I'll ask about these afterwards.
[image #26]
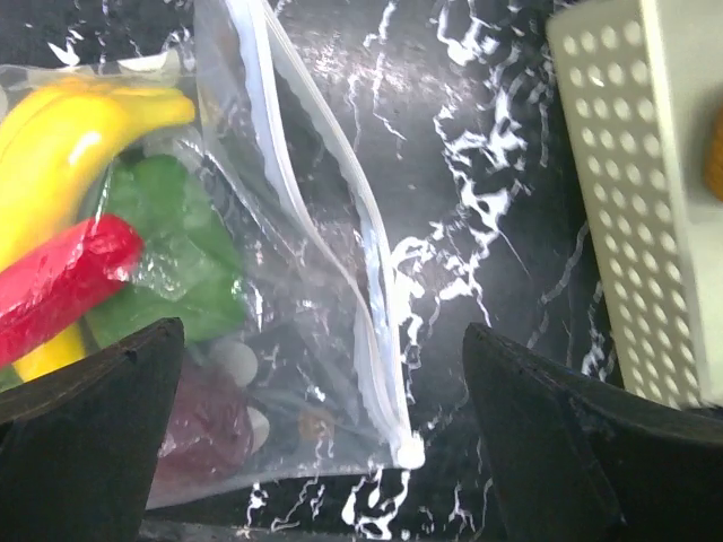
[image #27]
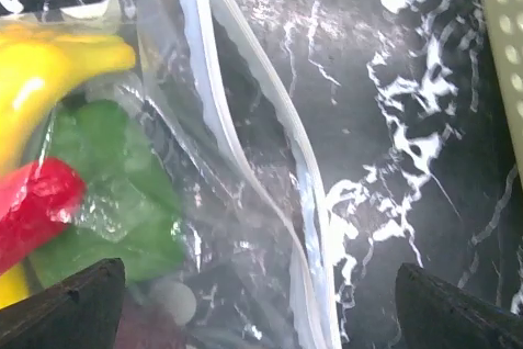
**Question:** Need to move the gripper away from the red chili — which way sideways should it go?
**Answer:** Right.

